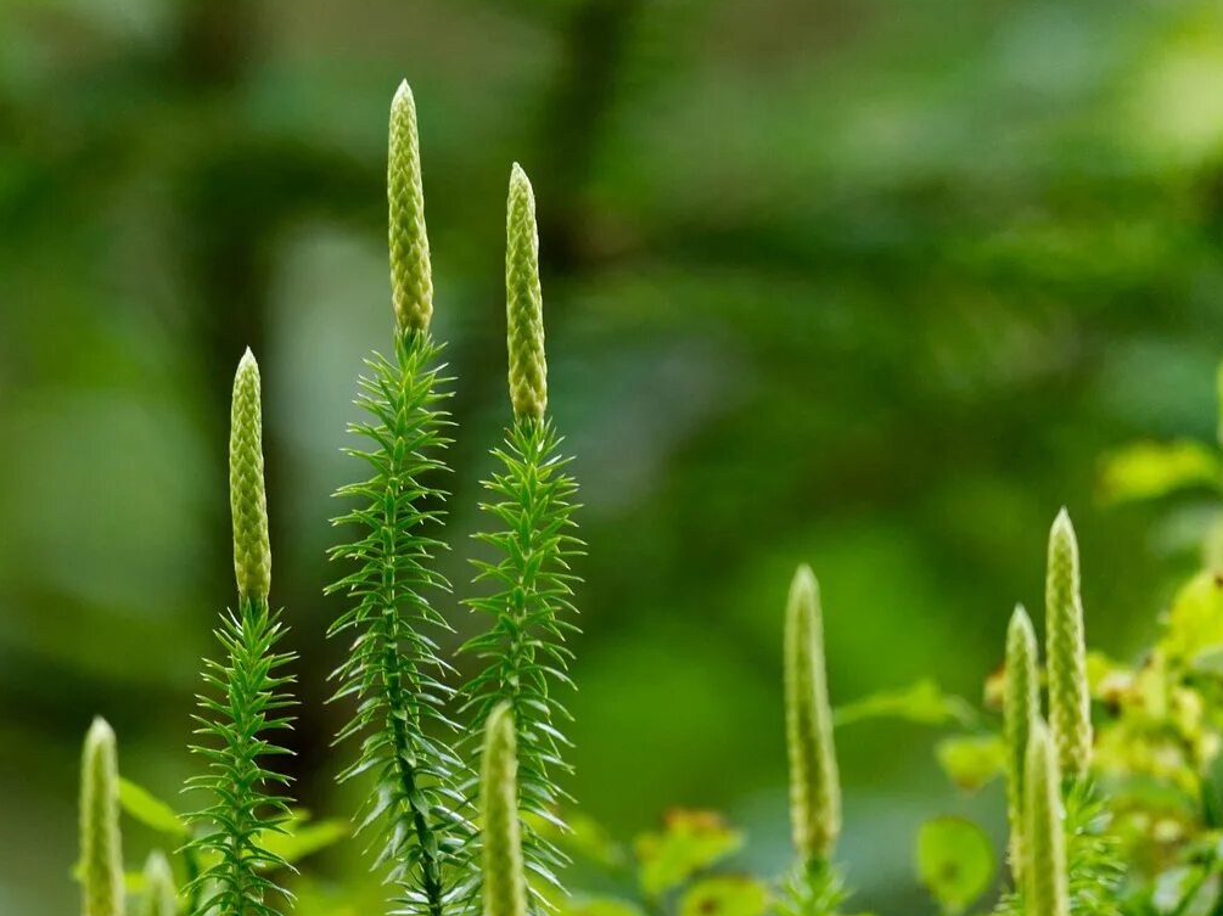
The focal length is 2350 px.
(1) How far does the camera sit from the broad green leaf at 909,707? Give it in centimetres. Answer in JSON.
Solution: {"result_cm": 27.6}
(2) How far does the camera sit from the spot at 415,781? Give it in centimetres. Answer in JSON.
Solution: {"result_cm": 22.6}
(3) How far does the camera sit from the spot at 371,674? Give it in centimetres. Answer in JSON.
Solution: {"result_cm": 22.5}
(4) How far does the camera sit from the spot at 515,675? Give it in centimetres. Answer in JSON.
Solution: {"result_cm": 22.4}
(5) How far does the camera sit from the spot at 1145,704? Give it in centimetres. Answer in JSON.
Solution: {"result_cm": 27.0}
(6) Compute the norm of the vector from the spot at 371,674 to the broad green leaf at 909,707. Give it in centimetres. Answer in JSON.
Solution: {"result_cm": 8.1}
